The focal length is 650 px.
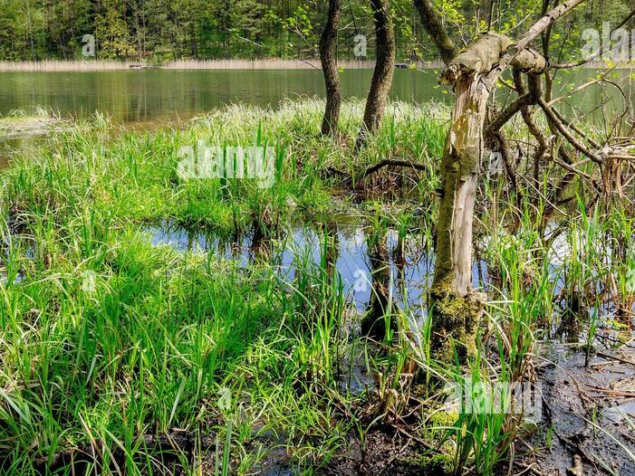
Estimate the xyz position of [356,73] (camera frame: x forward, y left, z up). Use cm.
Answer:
(3923, -225, 987)

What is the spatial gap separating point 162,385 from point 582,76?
2554cm

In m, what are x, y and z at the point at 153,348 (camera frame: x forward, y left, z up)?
(3.19, 0.82, -0.55)

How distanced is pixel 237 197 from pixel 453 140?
430 centimetres

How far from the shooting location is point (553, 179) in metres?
9.01

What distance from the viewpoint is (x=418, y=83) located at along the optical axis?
31.7m

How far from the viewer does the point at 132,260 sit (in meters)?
4.78

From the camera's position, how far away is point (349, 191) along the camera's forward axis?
8410 mm

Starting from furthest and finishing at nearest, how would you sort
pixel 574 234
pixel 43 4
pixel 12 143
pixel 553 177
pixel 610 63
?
pixel 43 4 → pixel 12 143 → pixel 553 177 → pixel 610 63 → pixel 574 234

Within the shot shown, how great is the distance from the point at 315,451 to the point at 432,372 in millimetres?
618

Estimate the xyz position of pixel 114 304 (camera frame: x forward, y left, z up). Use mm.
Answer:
(3632, 1166, -384)

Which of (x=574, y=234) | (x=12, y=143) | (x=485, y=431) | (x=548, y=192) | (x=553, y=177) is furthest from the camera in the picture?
(x=12, y=143)

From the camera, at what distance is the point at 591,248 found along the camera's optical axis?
4841mm

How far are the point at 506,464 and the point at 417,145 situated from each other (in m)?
6.39

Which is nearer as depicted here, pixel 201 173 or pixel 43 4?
pixel 201 173

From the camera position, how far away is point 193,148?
8994 millimetres

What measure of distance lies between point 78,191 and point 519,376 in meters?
5.05

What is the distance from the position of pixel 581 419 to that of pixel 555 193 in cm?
503

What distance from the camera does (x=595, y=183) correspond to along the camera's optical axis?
6545mm

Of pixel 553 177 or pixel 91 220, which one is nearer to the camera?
pixel 91 220

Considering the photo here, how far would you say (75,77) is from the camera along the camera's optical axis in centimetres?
3368

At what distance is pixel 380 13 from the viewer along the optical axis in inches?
331
